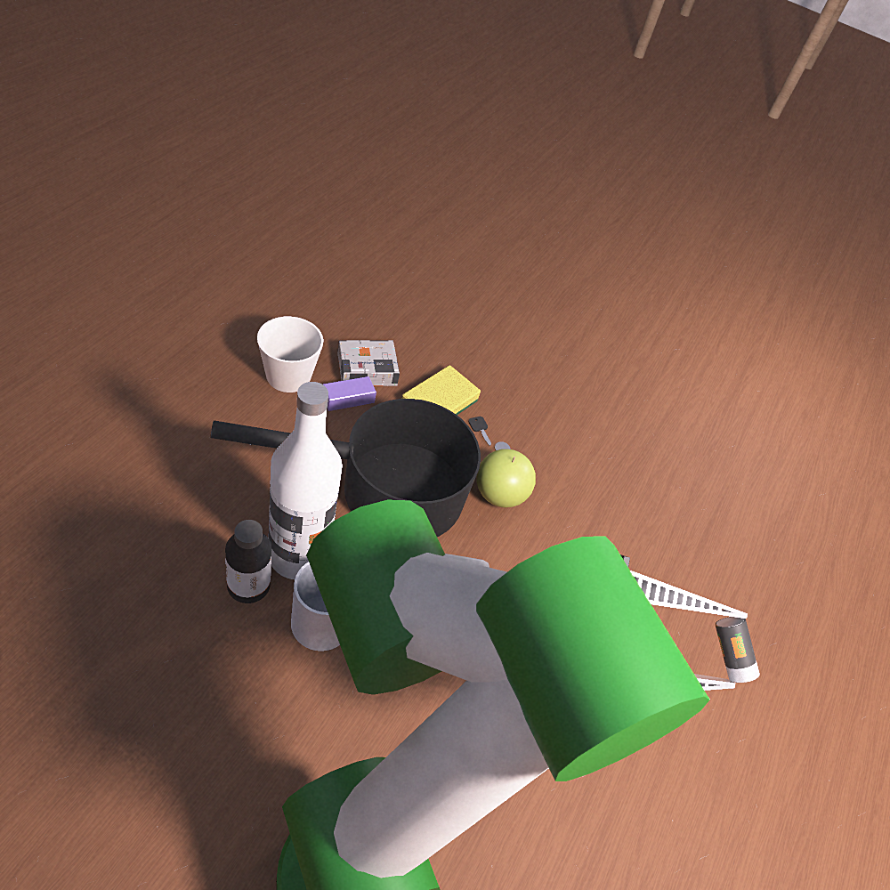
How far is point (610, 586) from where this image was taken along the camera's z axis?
0.49 metres

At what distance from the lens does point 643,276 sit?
59.64 inches

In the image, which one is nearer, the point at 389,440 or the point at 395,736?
the point at 395,736

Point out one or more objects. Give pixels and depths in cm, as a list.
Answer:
- battery (737, 650): 69.0 cm

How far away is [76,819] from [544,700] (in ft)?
1.86

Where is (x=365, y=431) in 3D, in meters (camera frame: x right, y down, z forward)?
(-0.107, -0.018, 1.085)

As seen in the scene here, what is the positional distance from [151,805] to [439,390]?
2.151 feet

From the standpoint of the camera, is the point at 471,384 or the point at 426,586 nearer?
the point at 426,586

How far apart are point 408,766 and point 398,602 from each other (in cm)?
12.2

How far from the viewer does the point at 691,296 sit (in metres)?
1.50

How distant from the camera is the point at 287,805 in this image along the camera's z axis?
69.9 centimetres

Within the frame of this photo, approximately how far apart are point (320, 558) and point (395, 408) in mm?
485

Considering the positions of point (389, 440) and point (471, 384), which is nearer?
point (389, 440)

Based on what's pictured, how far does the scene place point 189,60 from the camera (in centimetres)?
169.4

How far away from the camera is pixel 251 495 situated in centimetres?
105.7

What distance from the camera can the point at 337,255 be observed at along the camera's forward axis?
1.39 meters

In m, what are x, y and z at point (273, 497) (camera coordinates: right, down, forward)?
(-0.187, 0.057, 0.886)

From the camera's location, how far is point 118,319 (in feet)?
3.96
